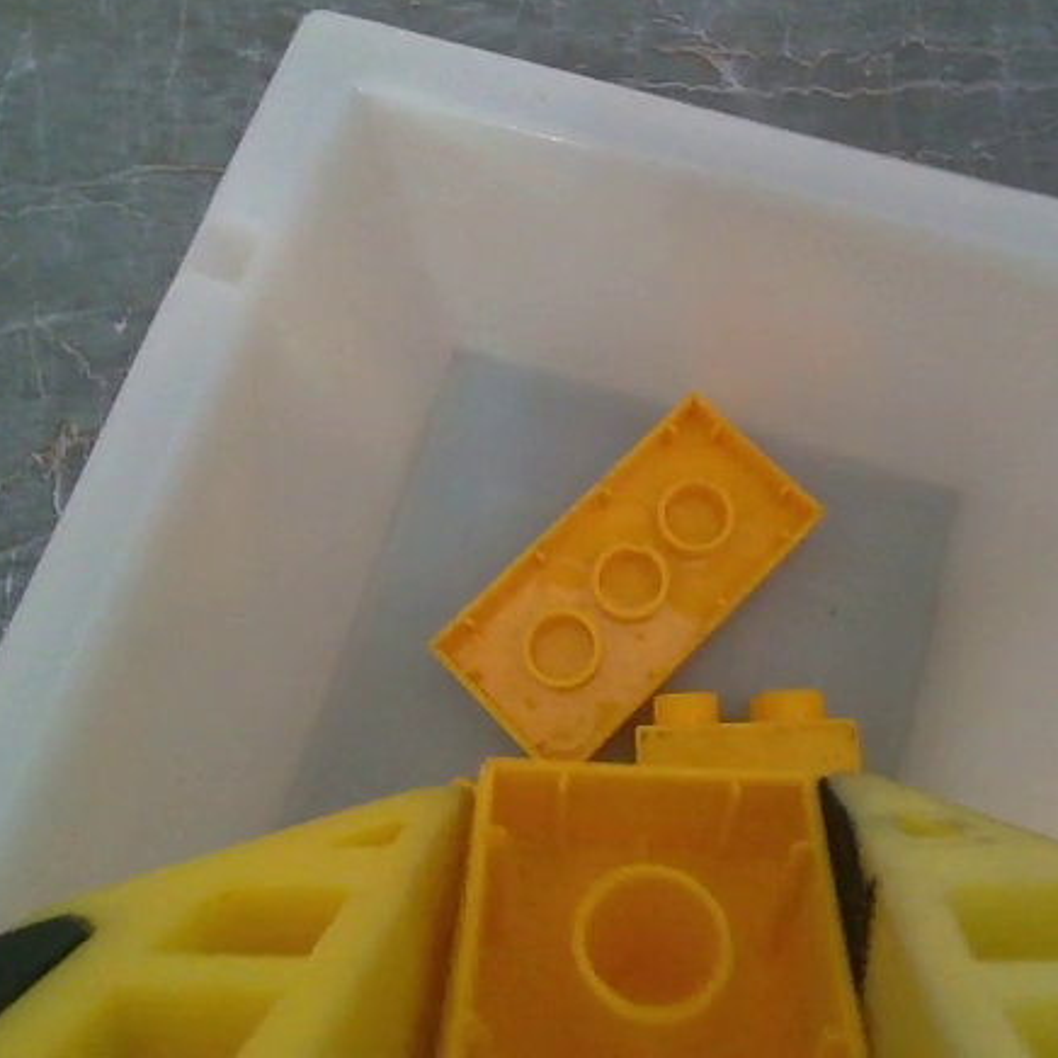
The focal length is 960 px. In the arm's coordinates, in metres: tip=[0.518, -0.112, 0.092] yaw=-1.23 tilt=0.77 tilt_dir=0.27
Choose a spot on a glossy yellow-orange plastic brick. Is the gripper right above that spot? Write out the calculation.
Glossy yellow-orange plastic brick: at (593, 619)
Going straight down, the gripper lands at: (633, 831)
Offset right in the picture ≈ -0.003 m
Offset up in the picture ≈ 0.031 m
Picture right, in the arm's axes = (cos(yaw), sin(yaw)) = (cos(-1.23), sin(-1.23)) = (0.334, -0.942)
Picture up, in the arm's axes = (-sin(yaw), cos(yaw)) = (0.942, 0.334)
Move = offset right · picture right + offset up · picture up = -0.003 · (0.334, -0.942) + 0.031 · (0.942, 0.334) = (0.028, 0.013) m
New position = tip + move = (0.518, -0.112) + (0.028, 0.013) = (0.546, -0.099) m
Distance to move = √(0.028² + 0.013²) = 0.031 m
Lined up (within 0.02 m)? 0.031 ≥ 0.02, so no
